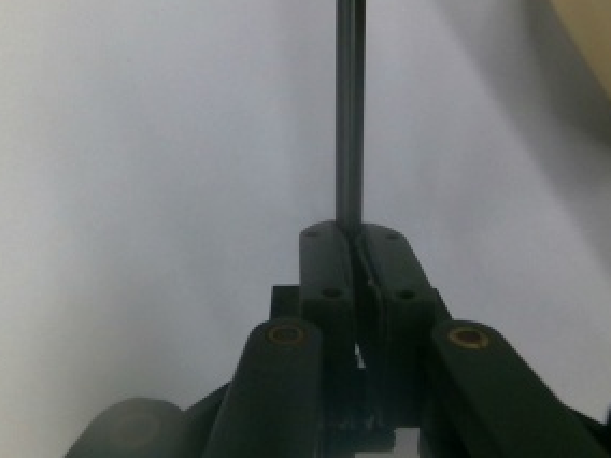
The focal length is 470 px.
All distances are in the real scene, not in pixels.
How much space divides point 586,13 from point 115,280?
15.2 centimetres

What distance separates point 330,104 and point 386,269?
7.2 centimetres

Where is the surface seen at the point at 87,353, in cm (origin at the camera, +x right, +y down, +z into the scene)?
(-6.7, 3.9, 14.3)

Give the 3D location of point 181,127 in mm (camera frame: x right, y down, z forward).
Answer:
(-39, -32, 146)

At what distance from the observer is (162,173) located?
0.477 ft

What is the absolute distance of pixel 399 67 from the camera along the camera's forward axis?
0.14 metres

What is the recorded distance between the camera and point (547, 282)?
0.13 meters

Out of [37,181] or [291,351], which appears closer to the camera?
[291,351]

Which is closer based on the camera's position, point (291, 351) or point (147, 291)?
point (291, 351)

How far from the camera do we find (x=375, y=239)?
9.9cm

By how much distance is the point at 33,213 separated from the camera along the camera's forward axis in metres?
0.15

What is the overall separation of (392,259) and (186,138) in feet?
0.28

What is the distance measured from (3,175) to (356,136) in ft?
0.39

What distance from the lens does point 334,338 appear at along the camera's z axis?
0.256 ft

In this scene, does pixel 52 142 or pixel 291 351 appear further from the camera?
pixel 52 142

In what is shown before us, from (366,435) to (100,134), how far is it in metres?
0.12

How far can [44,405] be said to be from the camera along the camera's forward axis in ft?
0.47

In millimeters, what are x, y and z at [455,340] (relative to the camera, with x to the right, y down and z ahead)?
(23, 17, 70)

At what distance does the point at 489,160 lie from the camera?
13.7cm

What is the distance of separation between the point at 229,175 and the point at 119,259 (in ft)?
0.14

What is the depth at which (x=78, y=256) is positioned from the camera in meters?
0.15
